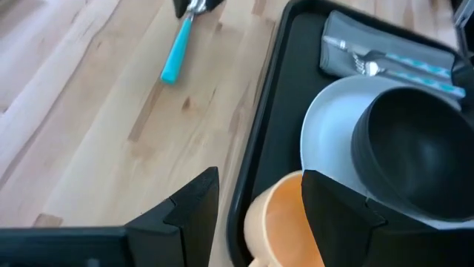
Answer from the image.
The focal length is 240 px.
Relative move from jaws to the tray seen at column 295, row 78?
A) left 7.3cm, up 1.3cm and forward 27.0cm B) right 7.3cm, up 1.3cm and forward 27.0cm
=> B)
Find the gripper displacement, left-right and up-down in the camera view, that aligns it with the cup.
A) left 3.4cm and down 13.9cm B) right 3.4cm and down 13.9cm C) left 3.4cm and up 13.9cm D) right 3.4cm and up 13.9cm
=> B)
Tool tip moves 4cm along its heading. Still short of the cup afterwards?
A) Yes B) No
=> A)
